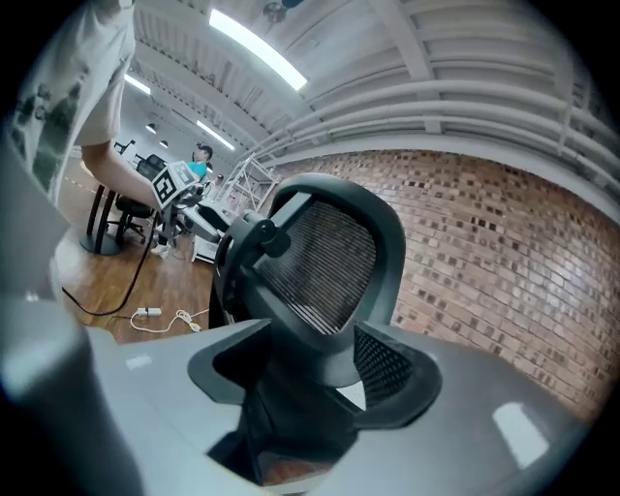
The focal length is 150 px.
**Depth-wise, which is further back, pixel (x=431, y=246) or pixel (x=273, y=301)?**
It's pixel (x=431, y=246).

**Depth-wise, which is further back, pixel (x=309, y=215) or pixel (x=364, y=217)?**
It's pixel (x=309, y=215).

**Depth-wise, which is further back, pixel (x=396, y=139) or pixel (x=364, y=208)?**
It's pixel (x=396, y=139).

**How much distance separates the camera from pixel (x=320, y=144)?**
Approximately 199cm.

